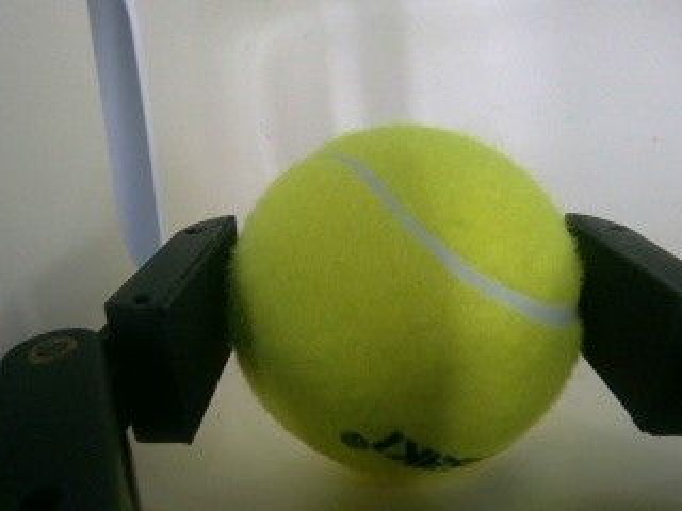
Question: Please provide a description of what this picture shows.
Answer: The picture shows a yellow-green tennis ball with a pale curved seam and dark printed lettering between two black gripper fingers, against a whitish background.

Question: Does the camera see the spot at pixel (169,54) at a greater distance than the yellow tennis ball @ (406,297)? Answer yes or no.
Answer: Yes.

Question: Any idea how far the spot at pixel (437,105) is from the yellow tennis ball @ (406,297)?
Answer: 15.6 cm.

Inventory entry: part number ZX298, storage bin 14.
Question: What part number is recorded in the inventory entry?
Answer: ZX298

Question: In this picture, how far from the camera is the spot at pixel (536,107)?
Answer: 20.8 cm.

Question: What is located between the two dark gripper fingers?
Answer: A yellow tennis ball

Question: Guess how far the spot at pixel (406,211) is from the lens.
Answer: 7.8 cm.

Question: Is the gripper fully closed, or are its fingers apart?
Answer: Its fingers are apart, around a ball

